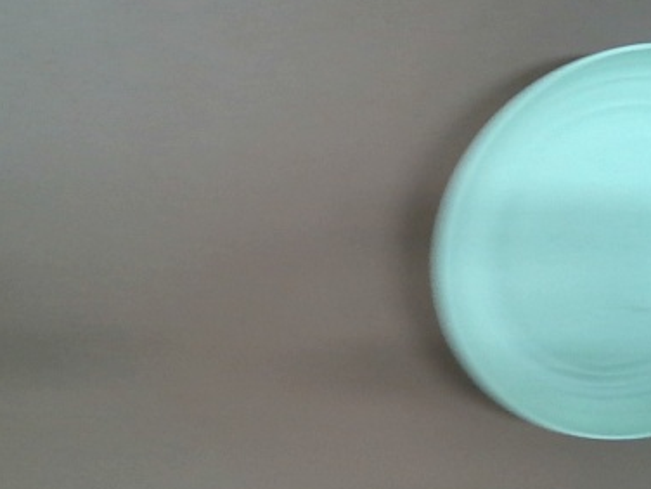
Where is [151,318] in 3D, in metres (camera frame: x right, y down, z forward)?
(-0.105, 0.045, 0.408)

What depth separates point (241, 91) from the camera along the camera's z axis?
37.9cm

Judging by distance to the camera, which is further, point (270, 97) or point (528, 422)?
point (528, 422)

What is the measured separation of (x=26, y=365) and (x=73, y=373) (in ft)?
0.096

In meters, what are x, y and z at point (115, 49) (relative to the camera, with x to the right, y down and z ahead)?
(-0.114, -0.105, 0.378)

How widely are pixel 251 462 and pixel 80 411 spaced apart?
4.42 inches

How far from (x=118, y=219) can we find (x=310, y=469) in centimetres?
19.5

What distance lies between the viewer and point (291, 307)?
0.403 m

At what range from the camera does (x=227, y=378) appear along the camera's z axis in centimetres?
41.4

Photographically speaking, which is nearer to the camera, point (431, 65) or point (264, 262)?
point (431, 65)

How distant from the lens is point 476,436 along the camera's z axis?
0.414 metres

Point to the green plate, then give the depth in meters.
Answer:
[641,238], 0.380 meters

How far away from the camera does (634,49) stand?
1.108 ft

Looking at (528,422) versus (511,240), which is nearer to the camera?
(511,240)

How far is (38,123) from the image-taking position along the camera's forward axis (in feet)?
1.275

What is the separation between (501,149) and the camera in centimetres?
36.3

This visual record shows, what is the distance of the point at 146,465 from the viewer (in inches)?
16.86

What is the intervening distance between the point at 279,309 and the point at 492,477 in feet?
0.578
